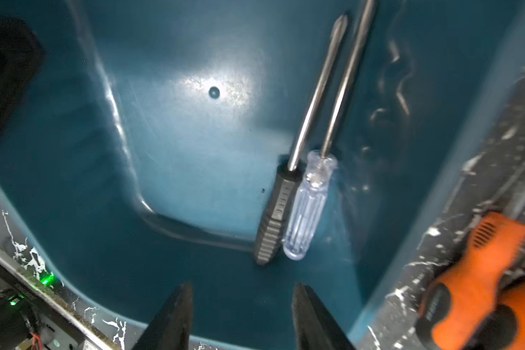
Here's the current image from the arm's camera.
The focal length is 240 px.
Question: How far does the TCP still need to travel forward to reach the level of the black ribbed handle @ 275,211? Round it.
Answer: 2 in

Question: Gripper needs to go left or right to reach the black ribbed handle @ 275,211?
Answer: Right

